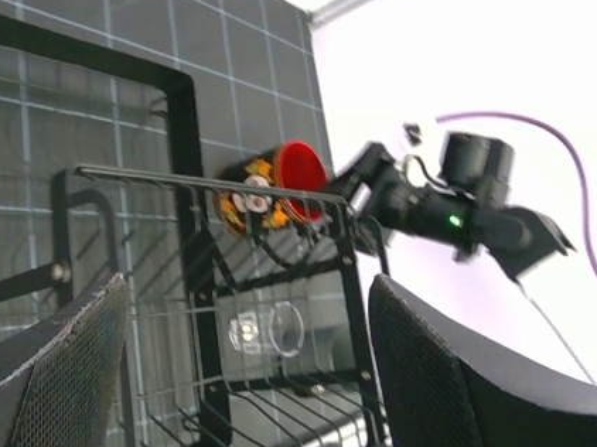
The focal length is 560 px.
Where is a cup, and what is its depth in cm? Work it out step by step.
Position in the image: (268, 330)
Edge pixels: (267, 304), (267, 355)
Span in the image = 355 - 304 = 51 px
True span ≈ 6.6 cm
Depth = focal length * true span / span in the image = 560 * 6.6 / 51 = 72.5 cm
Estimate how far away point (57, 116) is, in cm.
56.6
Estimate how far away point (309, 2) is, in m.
1.017
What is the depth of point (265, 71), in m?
0.873
